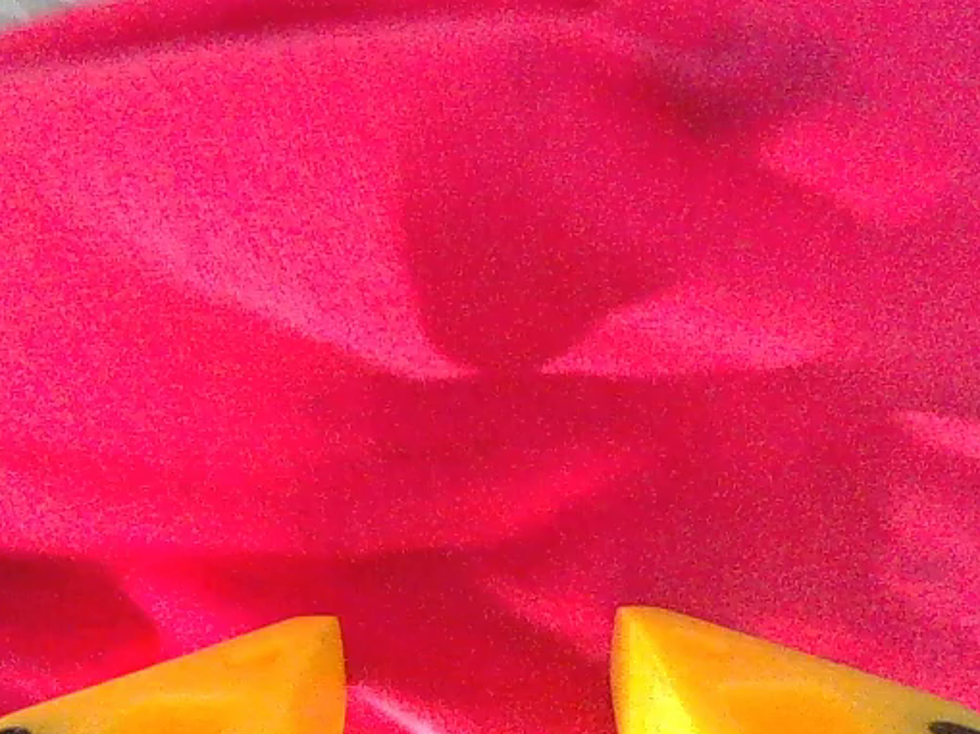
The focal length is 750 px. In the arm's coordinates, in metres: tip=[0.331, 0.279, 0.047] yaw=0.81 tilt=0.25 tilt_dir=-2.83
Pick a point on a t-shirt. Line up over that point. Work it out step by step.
T-shirt: at (488, 286)
Spot straight below the gripper: (500, 579)
Gap right in the image ≈ -0.002 m
Gap up in the image ≈ 0.041 m
Image right, in the arm's axes = (cos(yaw), sin(yaw)) = (cos(0.81), sin(0.81)) = (0.689, 0.724)
Image up, in the arm's axes = (-sin(yaw), cos(yaw)) = (-0.724, 0.689)
Move = gap right · image right + gap up · image up = -0.002 · (0.689, 0.724) + 0.041 · (-0.724, 0.689) = (-0.031, 0.027) m
Target = tip + move = (0.331, 0.279) + (-0.031, 0.027) = (0.300, 0.306) m
Distance to move = √((-0.031)² + 0.027²) = 0.041 m
Lined up before the move (within 0.02 m)? 0.041 ≥ 0.02, so no
